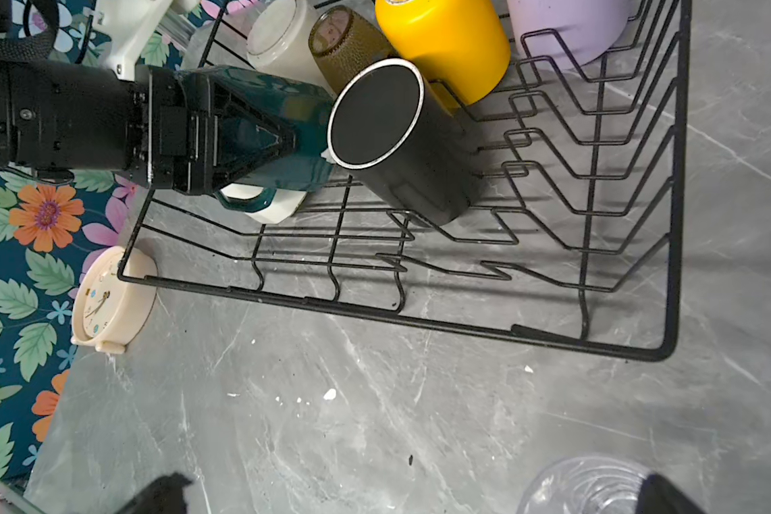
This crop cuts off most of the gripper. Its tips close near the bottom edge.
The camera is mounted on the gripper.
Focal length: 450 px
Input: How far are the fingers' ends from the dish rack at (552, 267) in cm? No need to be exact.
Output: 27 centimeters.
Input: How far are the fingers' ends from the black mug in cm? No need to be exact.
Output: 22 centimeters.
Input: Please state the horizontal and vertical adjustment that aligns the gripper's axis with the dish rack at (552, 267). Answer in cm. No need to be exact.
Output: 11 centimeters right and 8 centimeters down.
